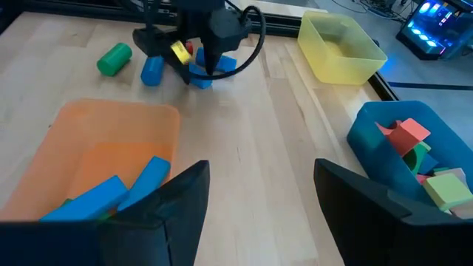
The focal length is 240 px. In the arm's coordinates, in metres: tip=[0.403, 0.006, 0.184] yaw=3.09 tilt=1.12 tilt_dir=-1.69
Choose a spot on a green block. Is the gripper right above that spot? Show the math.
Green block: pixel (448, 193)
Spot straight below the gripper: below the image
Error right in the image ≈ 0.231 m
Error up in the image ≈ 0.064 m
Image right, in the arm's axes = (cos(yaw), sin(yaw)) = (cos(3.09), sin(3.09)) = (-0.999, 0.052)
Image up, in the arm's axes = (-sin(yaw), cos(yaw)) = (-0.052, -0.999)
Move = error right × image right + error up × image up = 0.231 × (-0.999, 0.052) + 0.064 × (-0.052, -0.999) = (-0.234, -0.052) m
New position = tip + move = (0.403, 0.006) + (-0.234, -0.052) = (0.169, -0.046) m
Distance to move = √((-0.234)² + (-0.052)²) = 0.240 m
Lined up (within 0.02 m)? 0.240 ≥ 0.02, so no
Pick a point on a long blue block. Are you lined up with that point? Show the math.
Long blue block: pixel (227, 62)
Spot straight below the gripper: below the image
Error right in the image ≈ -0.005 m
Error up in the image ≈ 0.332 m
Image right, in the arm's axes = (cos(yaw), sin(yaw)) = (cos(3.09), sin(3.09)) = (-0.999, 0.052)
Image up, in the arm's axes = (-sin(yaw), cos(yaw)) = (-0.052, -0.999)
Move = error right × image right + error up × image up = -0.005 × (-0.999, 0.052) + 0.332 × (-0.052, -0.999) = (-0.012, -0.332) m
New position = tip + move = (0.403, 0.006) + (-0.012, -0.332) = (0.391, -0.326) m
Distance to move = √((-0.012)² + (-0.332)²) = 0.332 m
Lined up (within 0.02 m)? 0.332 ≥ 0.02, so no
